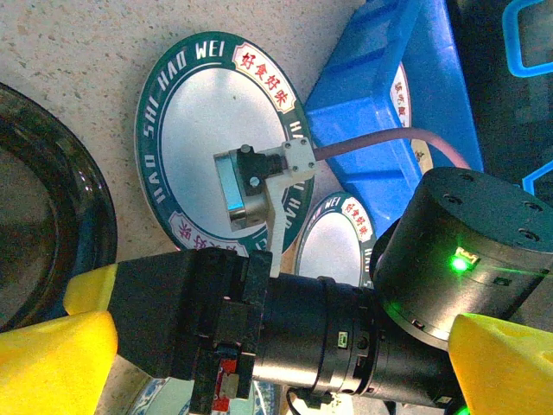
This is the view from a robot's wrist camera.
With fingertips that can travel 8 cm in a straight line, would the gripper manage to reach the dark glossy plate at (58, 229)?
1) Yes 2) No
2) No
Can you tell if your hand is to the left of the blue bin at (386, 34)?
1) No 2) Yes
2) Yes
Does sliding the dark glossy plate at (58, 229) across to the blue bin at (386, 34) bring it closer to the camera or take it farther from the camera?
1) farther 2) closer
1) farther
